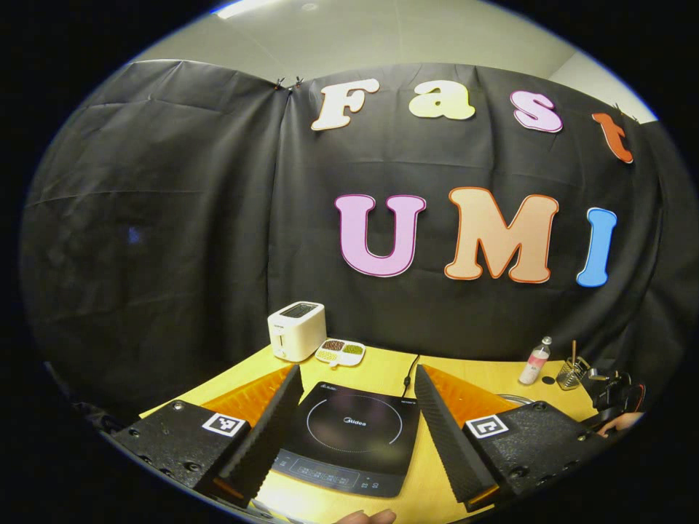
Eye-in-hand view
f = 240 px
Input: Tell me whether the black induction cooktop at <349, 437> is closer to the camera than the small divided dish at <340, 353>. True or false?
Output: true
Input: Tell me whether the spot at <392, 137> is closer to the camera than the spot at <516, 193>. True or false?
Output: false
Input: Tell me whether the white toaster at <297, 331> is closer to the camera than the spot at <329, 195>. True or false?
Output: true
